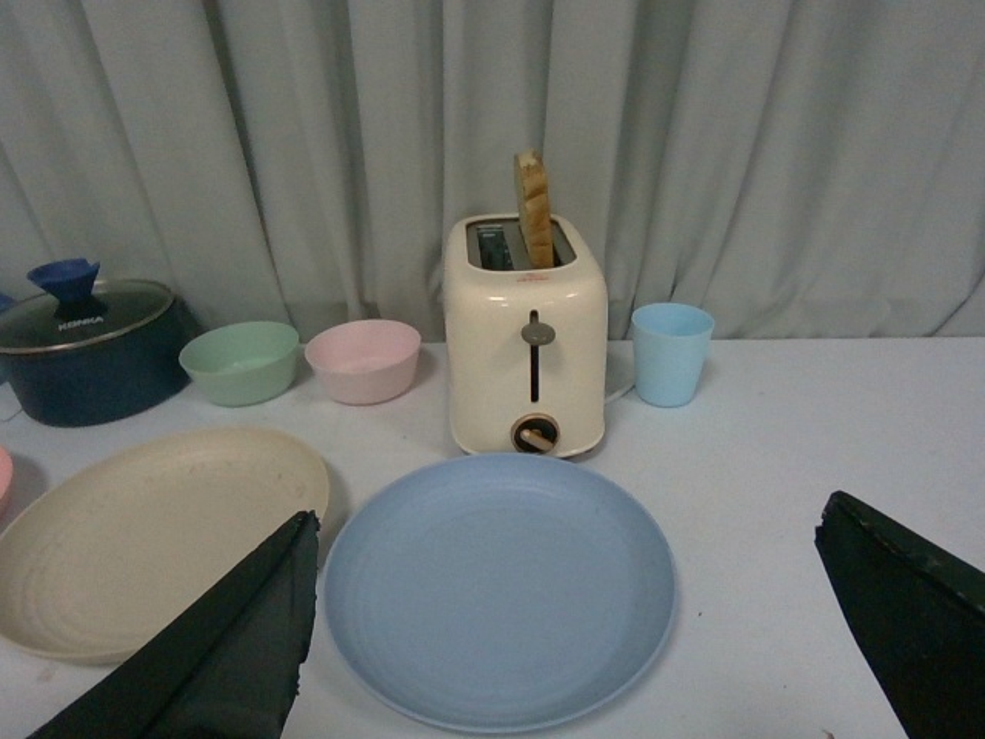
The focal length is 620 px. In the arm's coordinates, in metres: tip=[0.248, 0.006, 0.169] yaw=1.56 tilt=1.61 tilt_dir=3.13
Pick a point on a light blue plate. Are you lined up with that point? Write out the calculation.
Light blue plate: at (500, 585)
Going straight down, the gripper lands: below the image
Offset right in the image ≈ -0.011 m
Offset up in the image ≈ 0.219 m
Image right, in the arm's axes = (cos(yaw), sin(yaw)) = (cos(1.56), sin(1.56)) = (0.011, 1.000)
Image up, in the arm's axes = (-sin(yaw), cos(yaw)) = (-1.000, 0.011)
Move = offset right × image right + offset up × image up = -0.011 × (0.011, 1.000) + 0.219 × (-1.000, 0.011) = (-0.219, -0.009) m
New position = tip + move = (0.248, 0.006) + (-0.219, -0.009) = (0.029, -0.003) m
Distance to move = √((-0.219)² + (-0.009)²) = 0.219 m
Lined up (within 0.02 m)? 0.219 ≥ 0.02, so no
